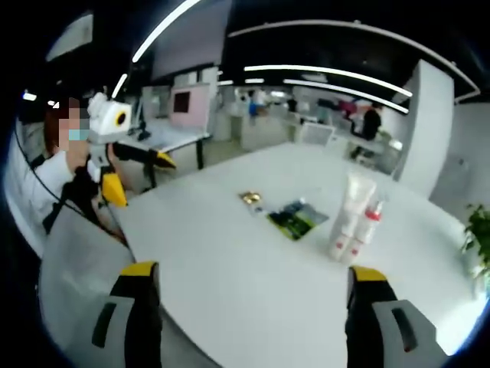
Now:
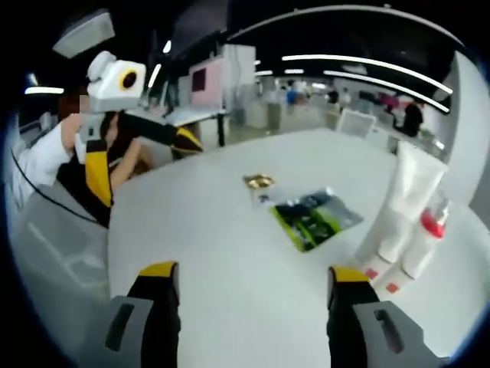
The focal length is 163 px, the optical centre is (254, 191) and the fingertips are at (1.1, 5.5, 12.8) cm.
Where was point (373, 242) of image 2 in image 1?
[337, 228]
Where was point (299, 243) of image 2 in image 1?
[289, 236]
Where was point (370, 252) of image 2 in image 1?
[336, 234]
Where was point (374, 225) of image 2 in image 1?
[337, 219]
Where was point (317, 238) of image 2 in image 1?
[301, 232]
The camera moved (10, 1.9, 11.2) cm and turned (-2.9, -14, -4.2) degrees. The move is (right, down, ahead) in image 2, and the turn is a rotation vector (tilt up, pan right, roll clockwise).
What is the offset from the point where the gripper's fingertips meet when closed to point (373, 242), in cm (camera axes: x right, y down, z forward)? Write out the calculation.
Match in image 1: (337, 228)
Lens distortion: too large to triangulate
Depth by eye: about 14.7 cm
Right of the camera: about 13.9 cm
Down from the camera: about 6.0 cm
From the fingertips = (right, down, depth) - fingertips = (13.9, 6.0, 14.7) - (1.1, 5.5, 12.8) = (12.8, 0.5, 1.9) cm
Is that point where the fingertips would close? no
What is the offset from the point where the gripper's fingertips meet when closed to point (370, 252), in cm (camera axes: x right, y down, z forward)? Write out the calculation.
Match in image 1: (336, 234)
Lens distortion: too large to triangulate
Depth by eye: about 14.4 cm
Right of the camera: about 13.4 cm
Down from the camera: about 7.1 cm
From the fingertips = (right, down, depth) - fingertips = (13.4, 7.1, 14.4) - (1.1, 5.5, 12.8) = (12.3, 1.6, 1.6) cm
Is that point where the fingertips would close? no
